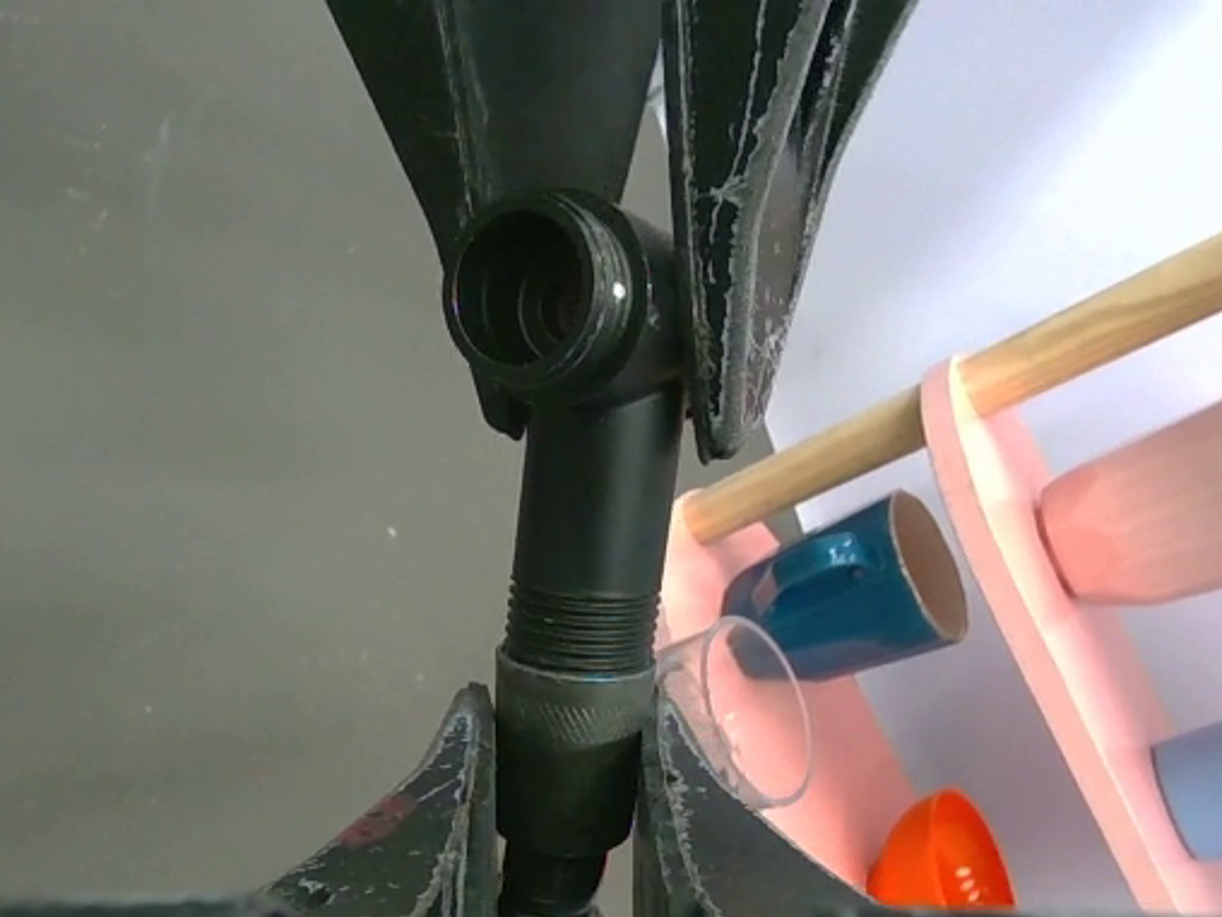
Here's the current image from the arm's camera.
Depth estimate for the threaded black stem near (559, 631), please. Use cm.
12.0 centimetres
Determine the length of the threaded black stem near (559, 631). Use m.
0.019 metres
